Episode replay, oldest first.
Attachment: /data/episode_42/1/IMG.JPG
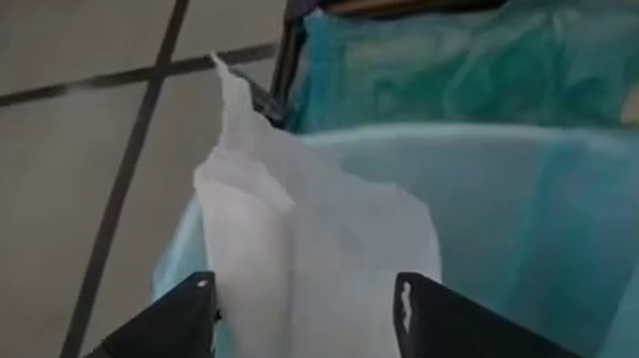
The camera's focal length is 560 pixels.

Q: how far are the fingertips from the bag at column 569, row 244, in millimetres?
126 mm
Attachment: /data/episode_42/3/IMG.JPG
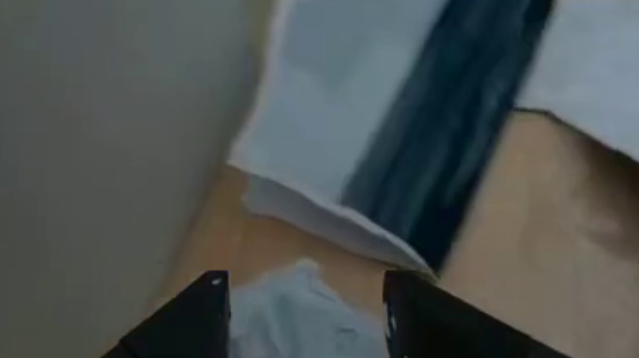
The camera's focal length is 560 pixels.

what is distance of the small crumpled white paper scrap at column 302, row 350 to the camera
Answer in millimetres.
120 mm
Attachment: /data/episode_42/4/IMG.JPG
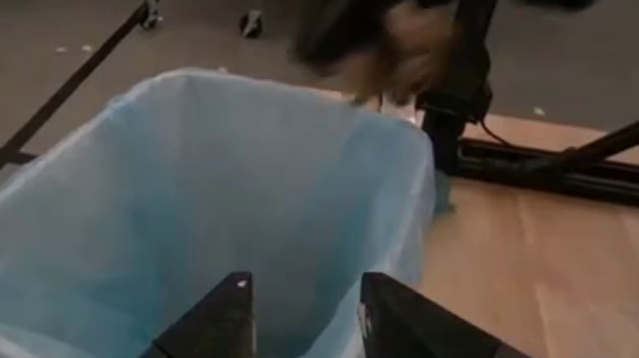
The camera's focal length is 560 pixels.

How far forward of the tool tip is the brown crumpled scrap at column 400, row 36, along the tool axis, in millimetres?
185 mm
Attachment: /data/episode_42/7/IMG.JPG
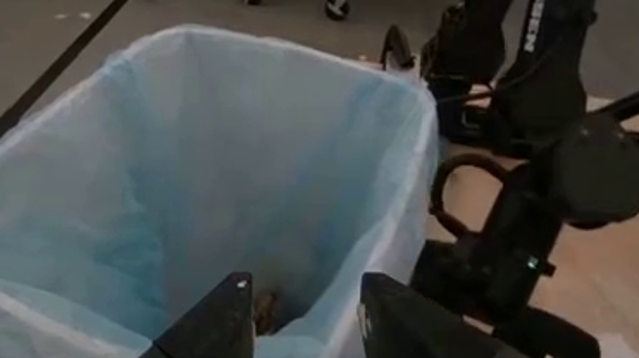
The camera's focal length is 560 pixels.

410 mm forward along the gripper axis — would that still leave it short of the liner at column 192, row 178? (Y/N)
N
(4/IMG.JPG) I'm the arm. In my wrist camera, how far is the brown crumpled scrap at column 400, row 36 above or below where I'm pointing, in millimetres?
Up: 38 mm
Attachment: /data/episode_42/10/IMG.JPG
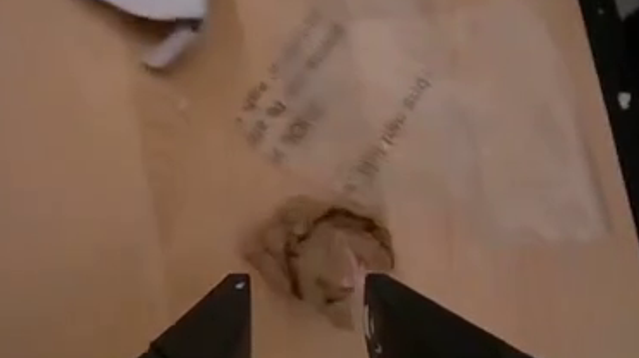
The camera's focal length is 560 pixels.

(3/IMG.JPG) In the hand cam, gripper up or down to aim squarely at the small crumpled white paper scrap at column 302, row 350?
Down
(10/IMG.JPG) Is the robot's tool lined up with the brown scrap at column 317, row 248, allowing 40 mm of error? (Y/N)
Y
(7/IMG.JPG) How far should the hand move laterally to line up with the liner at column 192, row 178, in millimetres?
Left: 58 mm
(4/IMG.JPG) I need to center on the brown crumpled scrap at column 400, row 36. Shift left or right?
Right
